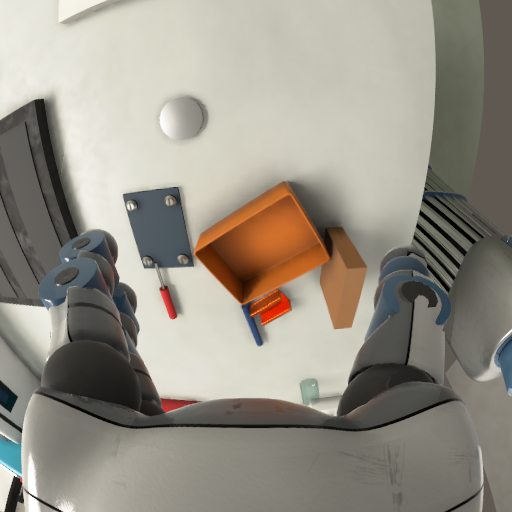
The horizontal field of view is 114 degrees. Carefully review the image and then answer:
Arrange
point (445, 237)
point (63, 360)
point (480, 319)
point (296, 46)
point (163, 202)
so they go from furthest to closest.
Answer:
point (445, 237) > point (480, 319) > point (163, 202) > point (296, 46) > point (63, 360)

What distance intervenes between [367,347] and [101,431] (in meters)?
0.068

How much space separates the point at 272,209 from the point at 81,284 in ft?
1.167

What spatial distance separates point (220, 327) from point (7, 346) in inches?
38.82

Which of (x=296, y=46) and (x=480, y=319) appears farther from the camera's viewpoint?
(x=480, y=319)

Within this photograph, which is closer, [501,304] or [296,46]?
[296,46]

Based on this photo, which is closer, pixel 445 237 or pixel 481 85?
pixel 445 237

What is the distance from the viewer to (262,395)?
0.741 metres

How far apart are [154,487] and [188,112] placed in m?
0.379

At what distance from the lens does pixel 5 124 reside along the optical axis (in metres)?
0.259

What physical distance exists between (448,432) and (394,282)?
0.195 feet

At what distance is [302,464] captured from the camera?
0.95 inches

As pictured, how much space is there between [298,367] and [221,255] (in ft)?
1.335

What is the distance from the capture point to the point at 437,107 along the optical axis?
3.341 feet

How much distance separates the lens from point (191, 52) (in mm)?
269

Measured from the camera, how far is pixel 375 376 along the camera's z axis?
0.175ft

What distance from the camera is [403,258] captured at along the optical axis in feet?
0.315

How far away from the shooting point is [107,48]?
248mm

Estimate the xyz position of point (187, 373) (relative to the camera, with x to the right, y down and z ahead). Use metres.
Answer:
(-0.197, 0.338, 0.667)

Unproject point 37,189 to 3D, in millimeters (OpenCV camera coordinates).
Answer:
(-392, -119, 332)

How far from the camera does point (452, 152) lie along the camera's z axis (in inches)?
45.40

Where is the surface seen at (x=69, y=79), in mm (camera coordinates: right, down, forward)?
(-300, -284, 265)

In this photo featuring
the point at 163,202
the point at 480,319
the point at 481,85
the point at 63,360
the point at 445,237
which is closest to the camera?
the point at 63,360
